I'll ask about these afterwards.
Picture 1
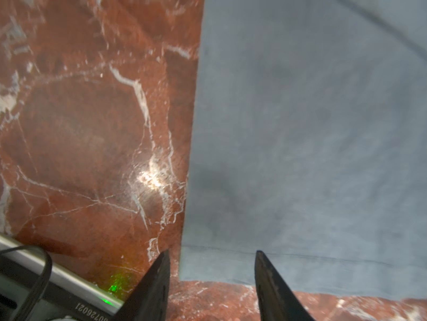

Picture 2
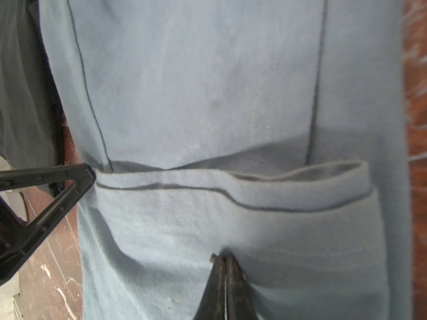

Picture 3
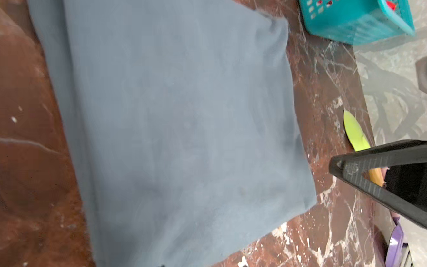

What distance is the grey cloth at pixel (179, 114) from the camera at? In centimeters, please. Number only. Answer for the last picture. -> 14.6
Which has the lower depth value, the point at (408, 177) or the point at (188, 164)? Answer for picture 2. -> point at (408, 177)
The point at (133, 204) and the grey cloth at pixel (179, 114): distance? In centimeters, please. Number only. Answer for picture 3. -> 6.1
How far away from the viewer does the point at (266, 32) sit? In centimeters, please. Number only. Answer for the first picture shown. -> 10.6
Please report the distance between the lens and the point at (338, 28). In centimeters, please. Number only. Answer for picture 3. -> 38.0
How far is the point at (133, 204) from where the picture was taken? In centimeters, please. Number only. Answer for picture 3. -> 12.6
